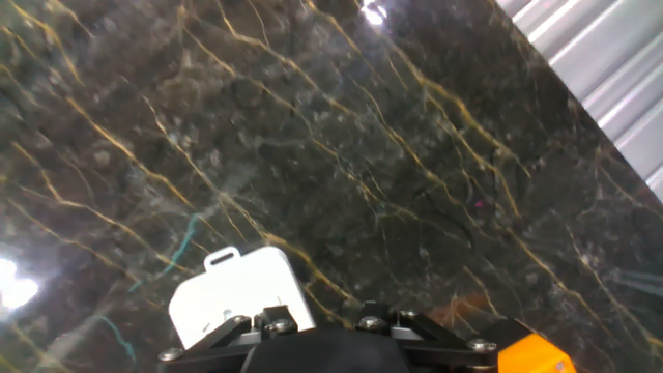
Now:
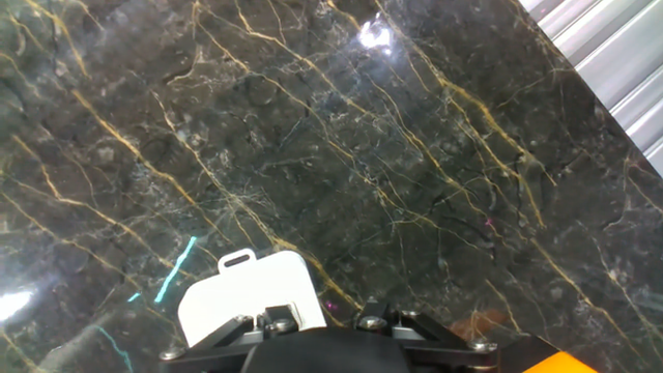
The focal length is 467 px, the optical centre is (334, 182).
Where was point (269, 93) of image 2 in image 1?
[255, 95]
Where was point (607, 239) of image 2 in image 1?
[580, 227]
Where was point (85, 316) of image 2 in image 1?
[90, 310]
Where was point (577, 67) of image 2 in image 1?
[550, 61]
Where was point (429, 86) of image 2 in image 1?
[408, 84]
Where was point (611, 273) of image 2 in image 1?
[584, 258]
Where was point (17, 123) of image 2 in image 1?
[16, 131]
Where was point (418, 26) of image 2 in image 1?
[396, 25]
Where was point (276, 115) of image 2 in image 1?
[262, 116]
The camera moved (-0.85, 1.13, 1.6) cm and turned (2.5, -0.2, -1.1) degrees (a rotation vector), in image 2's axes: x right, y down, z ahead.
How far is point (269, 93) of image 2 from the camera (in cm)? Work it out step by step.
In image 1: (255, 95)
Lens distortion: small
Without the rotation = (255, 95) rotated by (-2.5, 0.2, 1.1) degrees = (259, 115)
Parallax in y = 115 - 93 = 22 px
Pixels from centre = 115 - 182 = -67 px
Depth = (focal length * move down - pixels from centre * move ahead) / parallax = (467 * 1.13 - (-67) * 1.6) / 22 = (527.71 - (-107.2)) / 22 = 634.91 / 22 = 28.9 cm
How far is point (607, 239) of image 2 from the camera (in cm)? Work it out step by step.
In image 1: (580, 227)
Lens distortion: small
Without the rotation = (580, 227) rotated by (-2.5, 0.2, 1.1) degrees = (582, 253)
Parallax in x = 582 - 607 = -25 px
Pixels from centre = 582 - 334 = 248 px
Depth = (focal length * move right - pixels from centre * move ahead) / parallax = (467 * (-0.85) - 248 * 1.6) / (-25) = (-396.95 - 396.8) / (-25) = -793.75 / (-25) = 31.8 cm
